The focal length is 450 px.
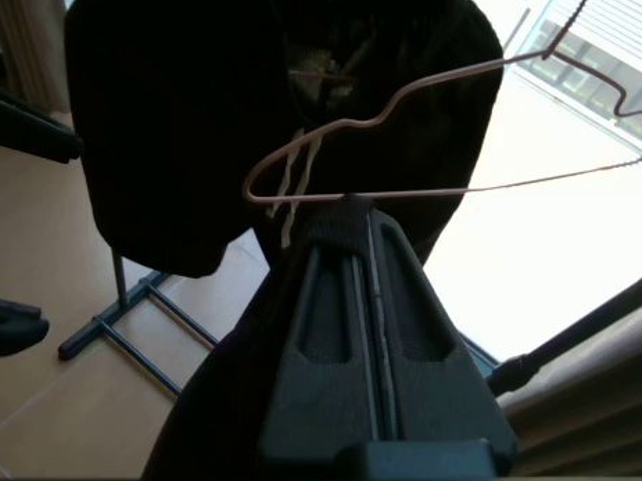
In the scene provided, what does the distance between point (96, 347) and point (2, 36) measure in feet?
3.152

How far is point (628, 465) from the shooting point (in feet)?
2.722

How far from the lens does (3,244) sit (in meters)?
1.262

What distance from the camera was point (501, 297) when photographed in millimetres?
1205

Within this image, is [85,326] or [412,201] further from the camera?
[85,326]

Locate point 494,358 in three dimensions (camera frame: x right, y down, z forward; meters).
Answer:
(0.514, 0.350, 1.330)

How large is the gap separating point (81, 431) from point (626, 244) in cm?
128.6

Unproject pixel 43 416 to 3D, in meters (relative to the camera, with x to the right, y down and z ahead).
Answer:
(-0.655, 0.416, 1.055)

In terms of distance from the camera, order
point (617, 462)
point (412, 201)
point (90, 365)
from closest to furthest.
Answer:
1. point (412, 201)
2. point (617, 462)
3. point (90, 365)

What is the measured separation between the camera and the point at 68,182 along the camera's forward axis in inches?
56.50

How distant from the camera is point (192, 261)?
0.660 metres

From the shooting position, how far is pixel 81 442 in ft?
3.430

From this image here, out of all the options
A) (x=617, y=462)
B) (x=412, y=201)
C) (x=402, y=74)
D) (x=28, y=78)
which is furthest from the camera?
(x=28, y=78)

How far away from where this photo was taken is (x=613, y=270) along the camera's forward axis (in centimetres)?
96.7

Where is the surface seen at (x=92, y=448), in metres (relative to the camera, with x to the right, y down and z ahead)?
(-0.534, 0.486, 1.044)

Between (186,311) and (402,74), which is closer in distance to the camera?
(402,74)

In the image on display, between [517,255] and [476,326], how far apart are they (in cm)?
30.4

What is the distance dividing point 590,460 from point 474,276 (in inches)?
19.51

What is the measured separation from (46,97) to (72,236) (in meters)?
0.513

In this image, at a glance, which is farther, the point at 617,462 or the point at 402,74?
the point at 617,462

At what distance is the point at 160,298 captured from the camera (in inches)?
50.31

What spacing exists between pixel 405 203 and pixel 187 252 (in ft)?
1.023

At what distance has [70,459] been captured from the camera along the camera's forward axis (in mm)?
1021
